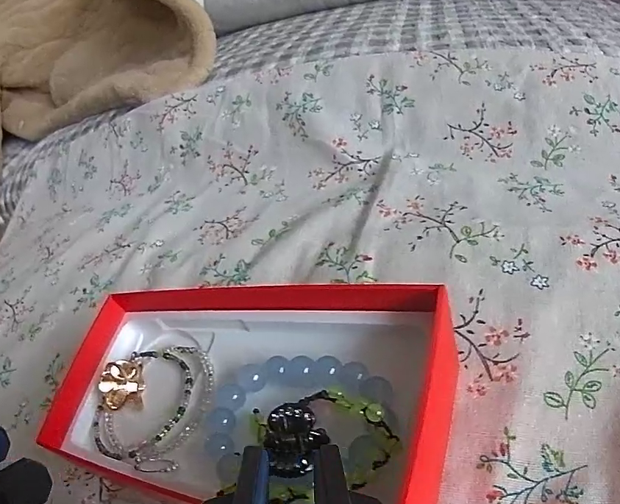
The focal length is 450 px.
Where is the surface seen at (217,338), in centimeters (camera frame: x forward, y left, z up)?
(20.9, 4.4, -4.0)

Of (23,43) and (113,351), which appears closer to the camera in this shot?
(113,351)

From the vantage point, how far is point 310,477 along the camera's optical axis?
12.9cm

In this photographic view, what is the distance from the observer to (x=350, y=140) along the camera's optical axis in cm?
37.4

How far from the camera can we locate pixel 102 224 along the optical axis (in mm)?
424

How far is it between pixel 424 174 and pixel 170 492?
26.4 centimetres

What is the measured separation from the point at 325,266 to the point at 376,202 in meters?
0.064

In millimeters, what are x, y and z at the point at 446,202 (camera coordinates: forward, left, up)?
(280, -87, 34)

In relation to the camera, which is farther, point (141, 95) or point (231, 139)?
point (141, 95)

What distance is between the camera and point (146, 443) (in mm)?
172

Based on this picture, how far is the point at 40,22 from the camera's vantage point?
30.36 inches

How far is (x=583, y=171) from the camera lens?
284 millimetres

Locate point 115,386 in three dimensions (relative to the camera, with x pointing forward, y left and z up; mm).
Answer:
(204, 98, -64)

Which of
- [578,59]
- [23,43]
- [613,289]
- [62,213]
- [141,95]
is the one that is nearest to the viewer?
[613,289]

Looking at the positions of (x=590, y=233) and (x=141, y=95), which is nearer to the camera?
(x=590, y=233)

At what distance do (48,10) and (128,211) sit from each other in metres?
0.714

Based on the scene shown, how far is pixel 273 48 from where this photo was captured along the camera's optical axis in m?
0.512

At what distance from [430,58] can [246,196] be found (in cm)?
20.5

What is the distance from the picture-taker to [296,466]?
0.132m

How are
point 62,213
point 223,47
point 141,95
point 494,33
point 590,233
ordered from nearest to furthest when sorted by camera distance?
point 590,233 < point 494,33 < point 141,95 < point 62,213 < point 223,47

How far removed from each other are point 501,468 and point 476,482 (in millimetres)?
12

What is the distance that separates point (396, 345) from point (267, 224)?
190 mm

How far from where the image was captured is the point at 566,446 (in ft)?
0.489
